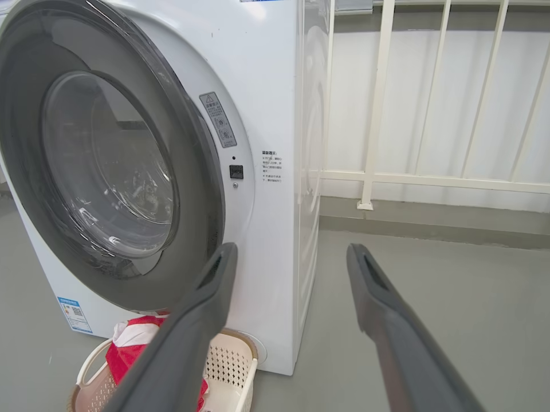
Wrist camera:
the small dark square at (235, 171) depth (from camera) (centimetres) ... 47.2
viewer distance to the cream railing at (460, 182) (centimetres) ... 125.3
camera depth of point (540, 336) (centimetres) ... 70.2
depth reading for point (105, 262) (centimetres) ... 55.4
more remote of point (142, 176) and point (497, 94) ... point (497, 94)
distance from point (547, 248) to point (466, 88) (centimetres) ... 76.5
